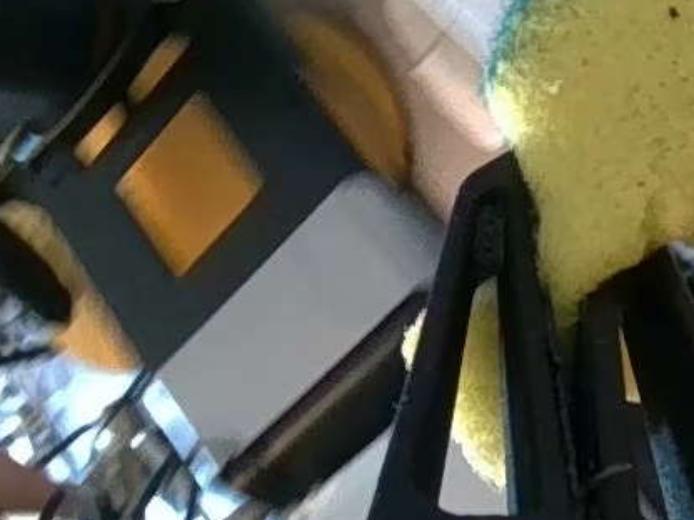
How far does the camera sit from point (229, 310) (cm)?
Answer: 44.4 cm.
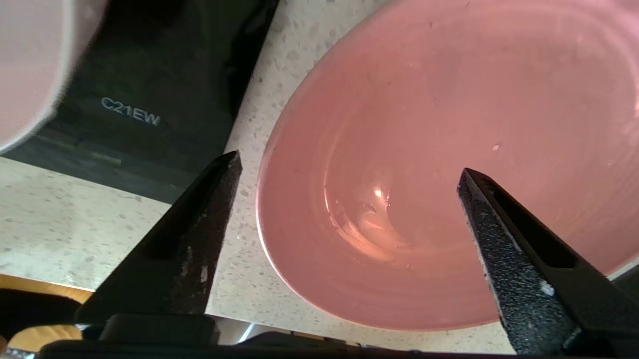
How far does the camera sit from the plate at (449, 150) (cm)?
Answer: 15.9 cm.
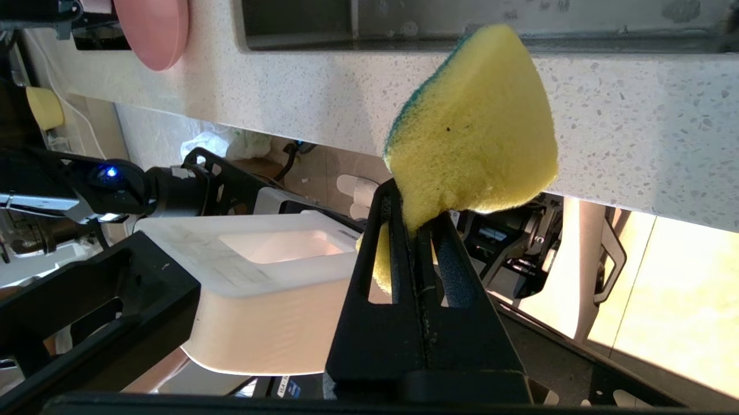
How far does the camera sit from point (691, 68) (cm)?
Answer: 21.8 cm.
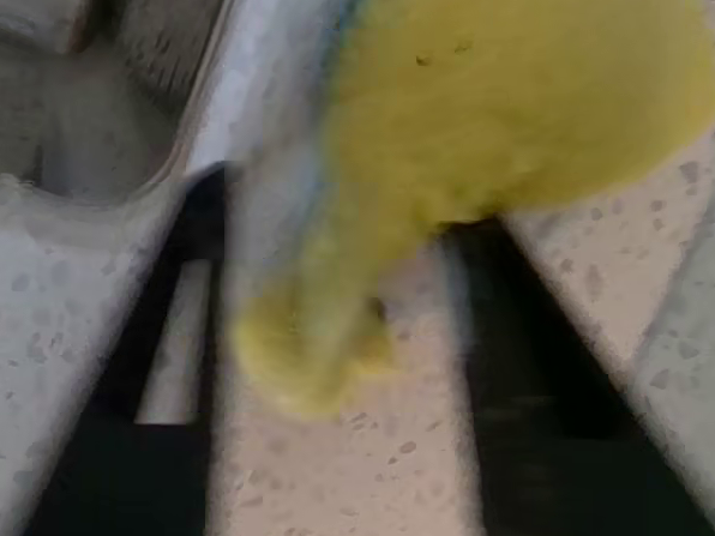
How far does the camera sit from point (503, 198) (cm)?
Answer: 13.1 cm.
